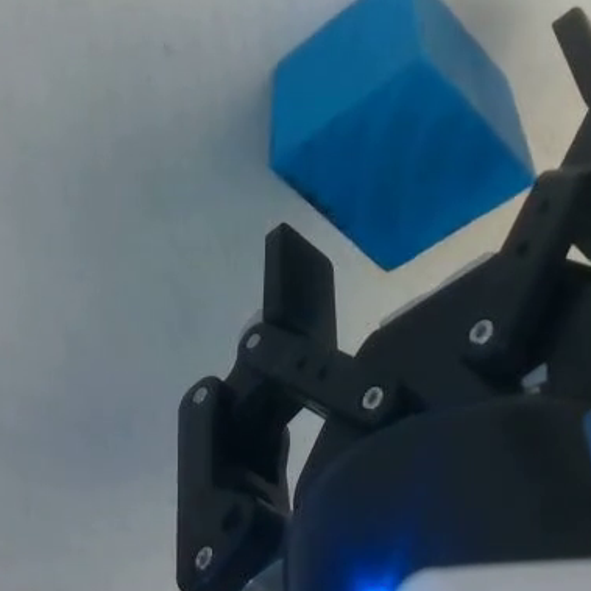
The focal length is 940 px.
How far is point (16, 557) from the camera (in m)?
0.454
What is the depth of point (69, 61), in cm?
27.6
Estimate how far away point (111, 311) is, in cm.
34.4
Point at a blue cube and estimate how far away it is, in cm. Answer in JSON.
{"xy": [396, 133], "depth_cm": 23.0}
